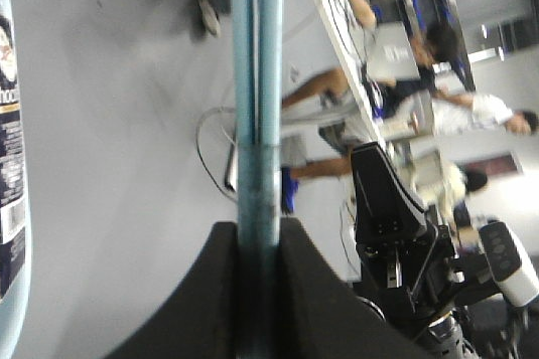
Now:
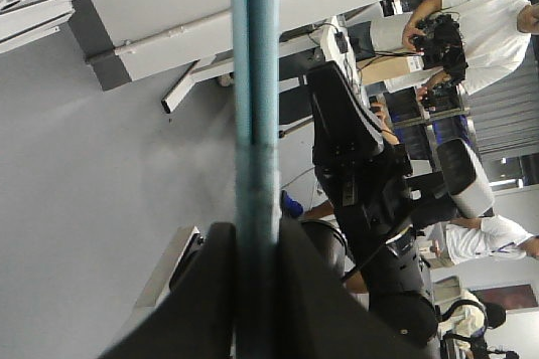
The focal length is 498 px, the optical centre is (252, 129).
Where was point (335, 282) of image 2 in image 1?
on the gripper
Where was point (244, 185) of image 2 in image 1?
moved
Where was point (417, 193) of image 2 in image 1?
moved
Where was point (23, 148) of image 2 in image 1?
out of view
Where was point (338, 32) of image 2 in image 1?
out of view
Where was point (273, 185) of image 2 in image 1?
moved
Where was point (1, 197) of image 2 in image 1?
out of view
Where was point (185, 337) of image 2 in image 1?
on the gripper
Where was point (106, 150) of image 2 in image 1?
[14, 42]
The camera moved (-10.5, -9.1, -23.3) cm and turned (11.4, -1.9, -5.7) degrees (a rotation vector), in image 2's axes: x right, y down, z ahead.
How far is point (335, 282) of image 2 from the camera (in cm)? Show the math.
Match in image 1: it moves with the camera, so can't triangulate
Estimated depth ≈ 8.9 cm
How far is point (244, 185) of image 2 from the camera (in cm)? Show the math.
Match in image 1: it moved, so can't triangulate
Estimated depth ≈ 10.2 cm
